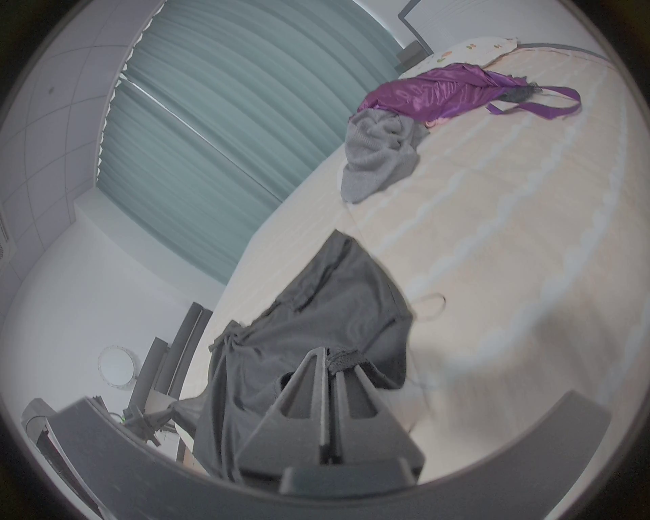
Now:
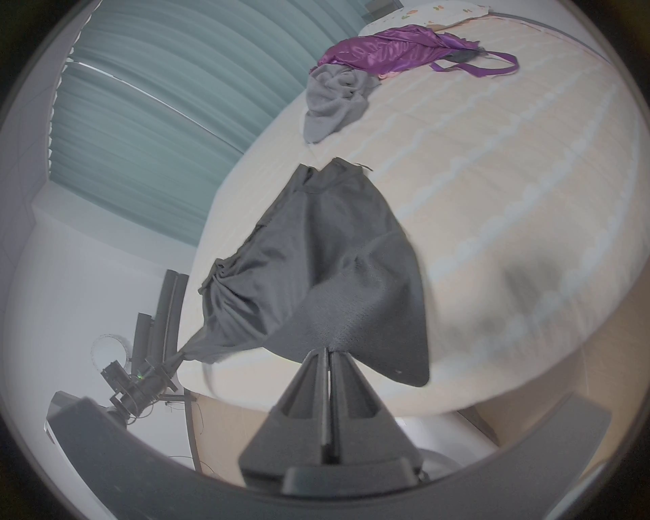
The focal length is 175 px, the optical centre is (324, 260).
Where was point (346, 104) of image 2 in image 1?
[394, 156]
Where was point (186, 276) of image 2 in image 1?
[210, 313]
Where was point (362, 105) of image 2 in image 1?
[412, 157]
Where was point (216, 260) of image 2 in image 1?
[232, 321]
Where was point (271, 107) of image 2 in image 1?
[310, 158]
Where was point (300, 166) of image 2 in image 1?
[334, 232]
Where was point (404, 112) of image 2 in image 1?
[472, 167]
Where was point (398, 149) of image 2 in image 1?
[478, 225]
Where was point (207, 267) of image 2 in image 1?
[225, 320]
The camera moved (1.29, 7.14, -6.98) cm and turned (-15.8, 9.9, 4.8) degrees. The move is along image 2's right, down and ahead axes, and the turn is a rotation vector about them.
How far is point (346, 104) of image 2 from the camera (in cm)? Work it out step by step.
In image 1: (394, 156)
Lens distortion: too large to triangulate
Depth by eye ≈ 26.6 cm
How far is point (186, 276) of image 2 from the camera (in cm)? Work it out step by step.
In image 1: (210, 313)
Lens distortion: too large to triangulate
Depth by eye ≈ 197.3 cm
